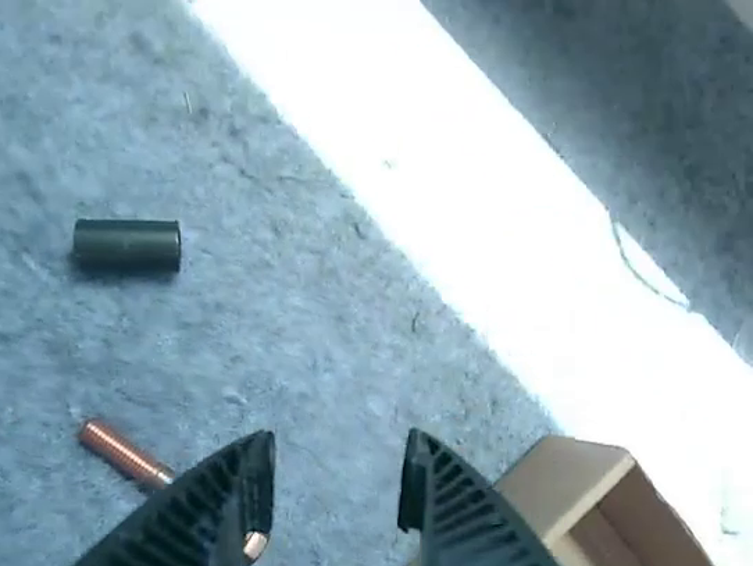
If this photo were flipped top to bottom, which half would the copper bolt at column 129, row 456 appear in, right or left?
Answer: left
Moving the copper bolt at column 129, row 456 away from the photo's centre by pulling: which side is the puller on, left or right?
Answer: left
